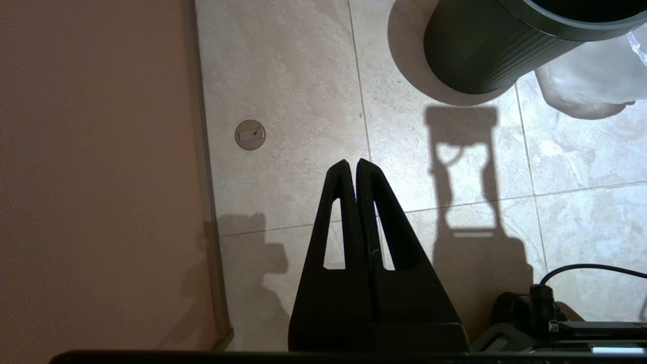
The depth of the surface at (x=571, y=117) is 640 mm.
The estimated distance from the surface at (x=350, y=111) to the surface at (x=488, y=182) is 299 mm.
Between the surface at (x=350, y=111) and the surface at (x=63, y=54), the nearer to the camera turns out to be the surface at (x=63, y=54).
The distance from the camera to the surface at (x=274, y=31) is 649 mm.
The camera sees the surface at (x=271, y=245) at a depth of 621 mm.
